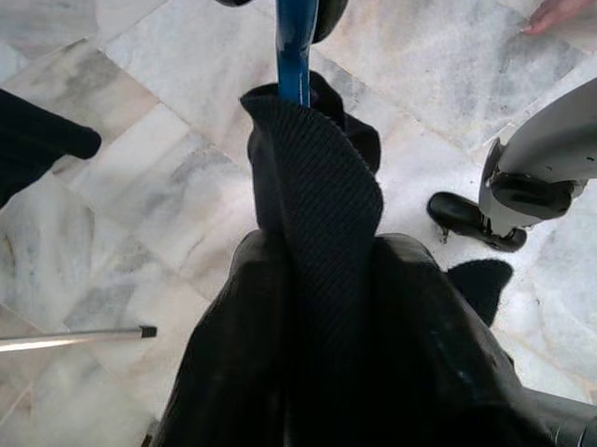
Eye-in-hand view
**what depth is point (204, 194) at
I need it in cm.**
84.4cm

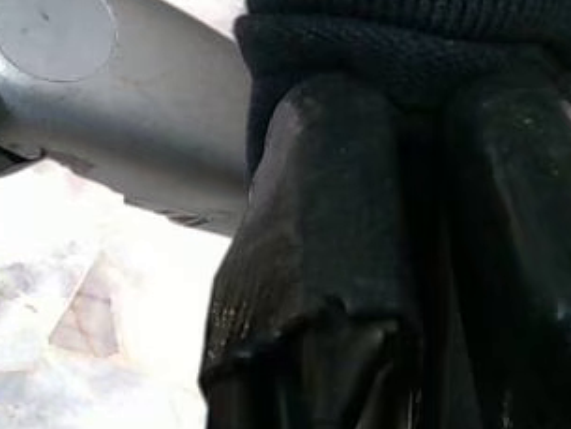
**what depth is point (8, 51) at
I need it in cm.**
29.9cm

